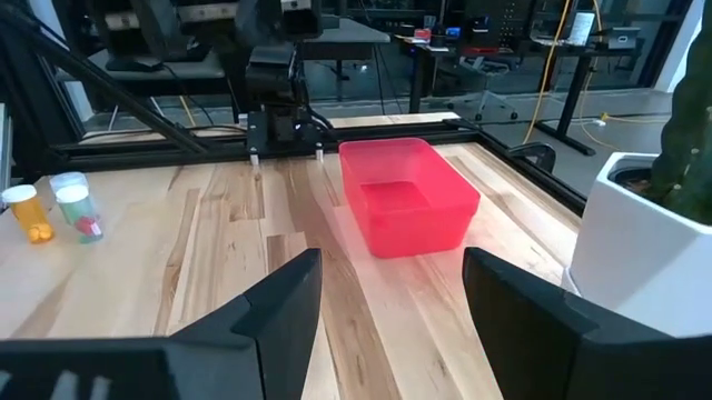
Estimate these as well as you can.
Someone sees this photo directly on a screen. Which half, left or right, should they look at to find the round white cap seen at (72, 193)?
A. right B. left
B. left
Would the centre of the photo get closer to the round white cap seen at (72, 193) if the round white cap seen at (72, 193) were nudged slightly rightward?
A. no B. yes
B. yes
